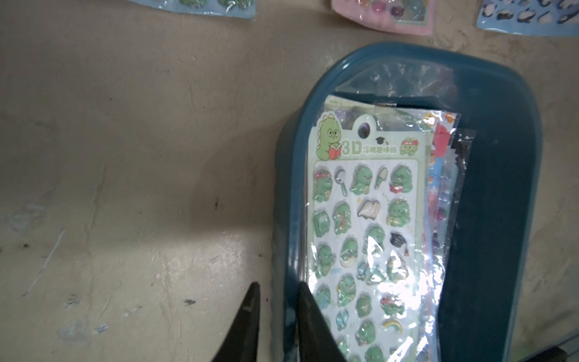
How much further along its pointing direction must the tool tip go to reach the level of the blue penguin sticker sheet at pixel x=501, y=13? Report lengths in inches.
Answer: 6.7 inches.
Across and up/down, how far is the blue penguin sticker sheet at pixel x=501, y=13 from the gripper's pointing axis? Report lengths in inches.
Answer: Move 8.2 inches right and 5.1 inches up.
